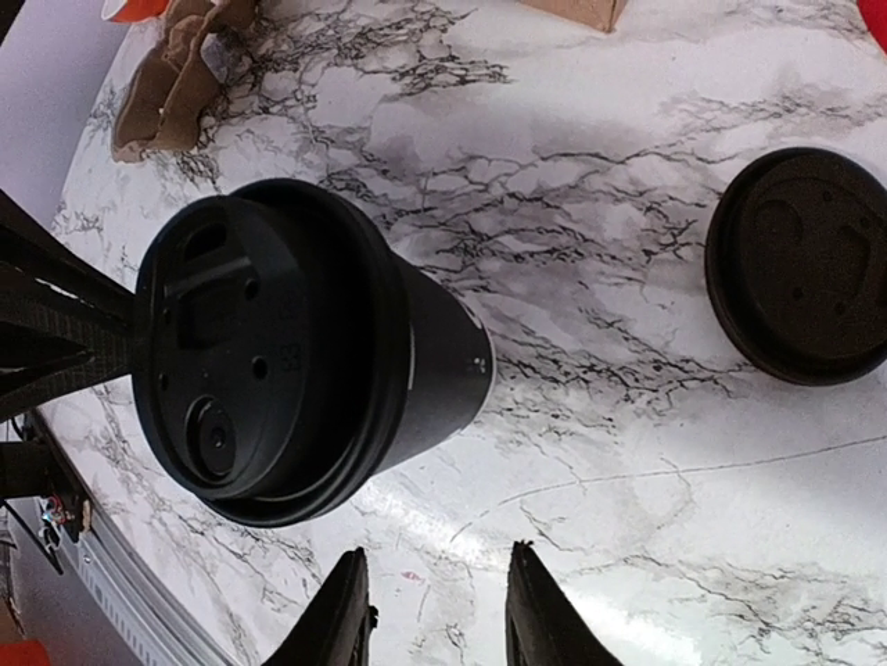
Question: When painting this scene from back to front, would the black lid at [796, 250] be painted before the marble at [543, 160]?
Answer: no

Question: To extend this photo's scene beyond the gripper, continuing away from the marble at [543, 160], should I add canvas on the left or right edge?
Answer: left

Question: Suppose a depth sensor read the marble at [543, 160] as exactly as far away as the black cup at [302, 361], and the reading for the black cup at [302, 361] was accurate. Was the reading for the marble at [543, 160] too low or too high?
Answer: too low

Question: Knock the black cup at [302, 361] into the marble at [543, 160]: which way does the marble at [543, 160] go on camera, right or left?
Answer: right

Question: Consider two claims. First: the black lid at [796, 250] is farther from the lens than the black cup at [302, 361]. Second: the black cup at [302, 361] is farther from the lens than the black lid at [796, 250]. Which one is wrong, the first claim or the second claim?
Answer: the second claim

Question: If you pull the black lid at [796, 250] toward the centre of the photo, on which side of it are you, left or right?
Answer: left

